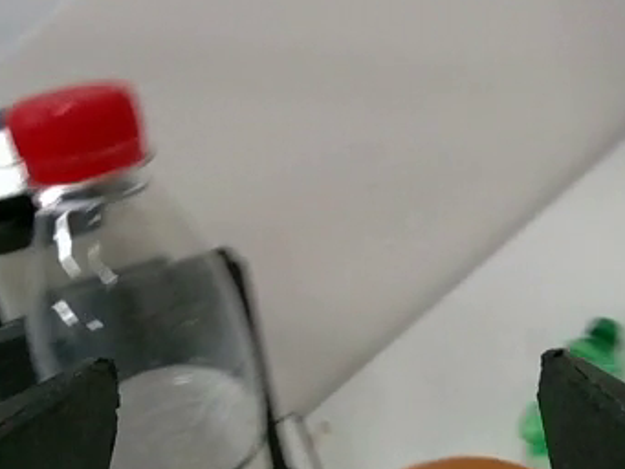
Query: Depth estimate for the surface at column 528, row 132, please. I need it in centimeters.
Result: 90.8
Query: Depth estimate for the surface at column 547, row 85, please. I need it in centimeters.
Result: 89.4
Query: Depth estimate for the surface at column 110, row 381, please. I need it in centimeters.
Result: 14.5
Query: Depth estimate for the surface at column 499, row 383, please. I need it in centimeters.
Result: 75.3
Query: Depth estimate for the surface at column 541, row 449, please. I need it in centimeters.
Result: 61.5
